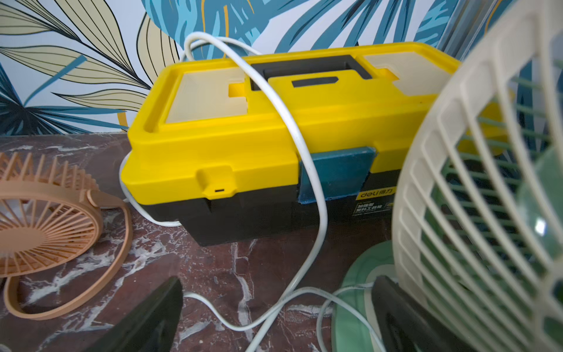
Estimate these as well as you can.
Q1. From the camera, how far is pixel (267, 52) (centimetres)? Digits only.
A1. 37.7

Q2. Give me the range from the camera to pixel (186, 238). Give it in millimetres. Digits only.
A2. 288

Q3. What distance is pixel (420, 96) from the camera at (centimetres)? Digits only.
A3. 17.4

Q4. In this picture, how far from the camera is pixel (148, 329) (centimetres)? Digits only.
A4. 7.4

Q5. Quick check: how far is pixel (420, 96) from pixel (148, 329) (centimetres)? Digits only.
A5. 23.4

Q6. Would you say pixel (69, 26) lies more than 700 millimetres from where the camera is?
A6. no

